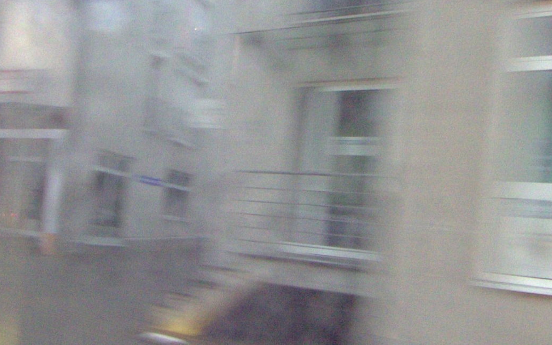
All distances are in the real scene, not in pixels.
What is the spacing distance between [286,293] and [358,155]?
2160 mm

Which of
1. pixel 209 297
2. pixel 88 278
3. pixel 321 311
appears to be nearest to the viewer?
pixel 209 297

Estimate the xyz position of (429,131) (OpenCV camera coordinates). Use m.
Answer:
(1.44, -0.36, 5.29)

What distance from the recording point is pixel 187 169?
18.1m

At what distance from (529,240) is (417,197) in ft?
3.31

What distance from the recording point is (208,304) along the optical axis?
20.6 ft

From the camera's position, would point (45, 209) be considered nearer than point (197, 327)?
No

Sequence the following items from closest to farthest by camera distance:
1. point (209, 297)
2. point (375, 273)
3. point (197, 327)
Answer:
point (375, 273) → point (209, 297) → point (197, 327)

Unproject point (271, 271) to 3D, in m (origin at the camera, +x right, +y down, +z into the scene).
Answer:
(-0.06, 1.10, 6.04)

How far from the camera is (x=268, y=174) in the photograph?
26.5ft

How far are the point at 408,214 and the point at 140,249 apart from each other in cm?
1170

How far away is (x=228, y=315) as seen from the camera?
7.37 meters

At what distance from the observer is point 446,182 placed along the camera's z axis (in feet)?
17.0

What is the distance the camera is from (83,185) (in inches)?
529

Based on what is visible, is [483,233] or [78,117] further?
[78,117]

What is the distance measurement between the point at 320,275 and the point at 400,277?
949 mm

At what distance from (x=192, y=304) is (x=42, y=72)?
3134 mm

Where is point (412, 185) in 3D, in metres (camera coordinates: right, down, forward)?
(1.30, 0.14, 5.30)

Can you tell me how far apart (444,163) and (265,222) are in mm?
3331

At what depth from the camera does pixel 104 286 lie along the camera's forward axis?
8881 millimetres

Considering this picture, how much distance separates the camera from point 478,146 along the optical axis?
201 inches

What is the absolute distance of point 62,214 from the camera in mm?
12778

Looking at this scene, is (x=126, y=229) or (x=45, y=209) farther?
(x=126, y=229)
